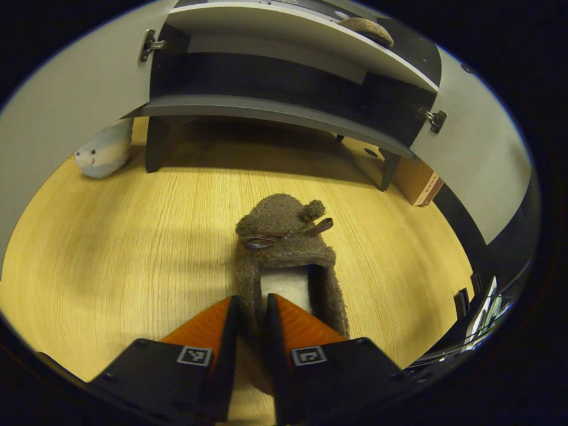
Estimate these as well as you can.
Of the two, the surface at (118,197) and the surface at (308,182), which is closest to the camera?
surface at (118,197)

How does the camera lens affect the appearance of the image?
The wide-angle lens produces strong fisheye distortion, with curved lines and dark edges around the view.

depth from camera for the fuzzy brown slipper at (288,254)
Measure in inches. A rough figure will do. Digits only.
5

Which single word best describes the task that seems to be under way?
Tidying

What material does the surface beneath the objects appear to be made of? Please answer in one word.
Wood

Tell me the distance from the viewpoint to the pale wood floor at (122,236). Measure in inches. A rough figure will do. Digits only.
7

